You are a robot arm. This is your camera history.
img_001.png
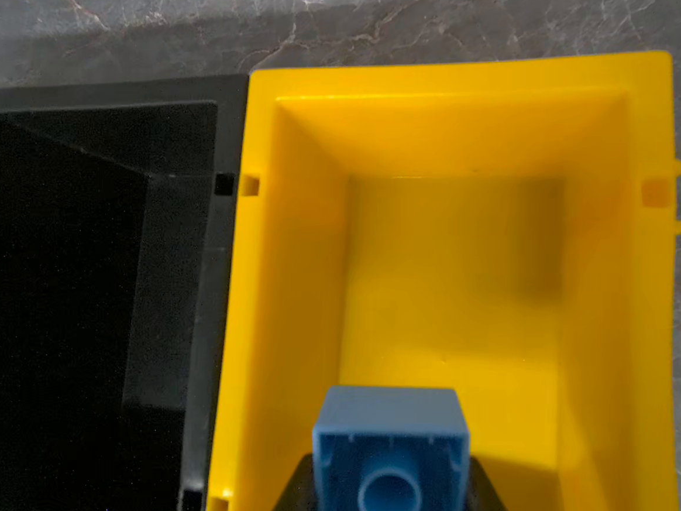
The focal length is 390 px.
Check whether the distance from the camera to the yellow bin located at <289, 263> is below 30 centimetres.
Yes
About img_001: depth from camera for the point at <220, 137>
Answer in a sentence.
The camera sees the point at <220, 137> at a depth of 13.0 centimetres.
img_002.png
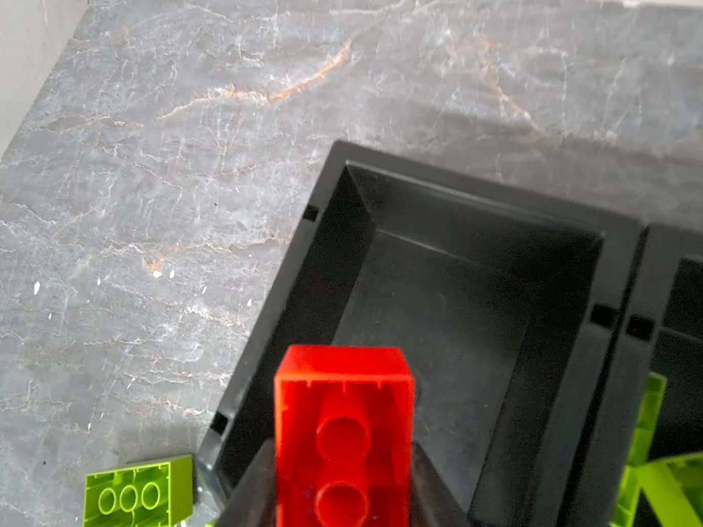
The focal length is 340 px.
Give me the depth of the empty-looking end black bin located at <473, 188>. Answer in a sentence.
The empty-looking end black bin located at <473, 188> appears at a camera distance of 13.3 centimetres.
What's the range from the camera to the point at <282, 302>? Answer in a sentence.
The depth of the point at <282, 302> is 14.3 centimetres.
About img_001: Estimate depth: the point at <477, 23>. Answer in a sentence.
The camera sees the point at <477, 23> at a depth of 18.3 centimetres.
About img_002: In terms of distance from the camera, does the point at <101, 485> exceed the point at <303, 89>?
No
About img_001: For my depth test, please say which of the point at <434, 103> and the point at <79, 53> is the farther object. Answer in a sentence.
Between the point at <434, 103> and the point at <79, 53>, the one lying at greater depth is the point at <79, 53>.
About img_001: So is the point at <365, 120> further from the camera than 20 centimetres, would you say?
No
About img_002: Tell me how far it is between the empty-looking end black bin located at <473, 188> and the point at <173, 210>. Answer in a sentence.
The point at <173, 210> lies at a distance from the empty-looking end black bin located at <473, 188> of about 23.9 centimetres.
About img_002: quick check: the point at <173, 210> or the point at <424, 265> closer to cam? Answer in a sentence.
In the comparison between the point at <173, 210> and the point at <424, 265>, the closer to the camera is the point at <424, 265>.
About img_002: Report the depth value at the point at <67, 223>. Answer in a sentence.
From the lens, the point at <67, 223> is about 30.6 centimetres away.
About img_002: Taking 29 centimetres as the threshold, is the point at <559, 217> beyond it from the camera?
No
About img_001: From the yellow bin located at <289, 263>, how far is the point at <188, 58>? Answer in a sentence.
From the yellow bin located at <289, 263> to the point at <188, 58> it is 16.8 centimetres.
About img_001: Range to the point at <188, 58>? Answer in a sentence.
The z-distance from the camera to the point at <188, 58> is 24.1 centimetres.
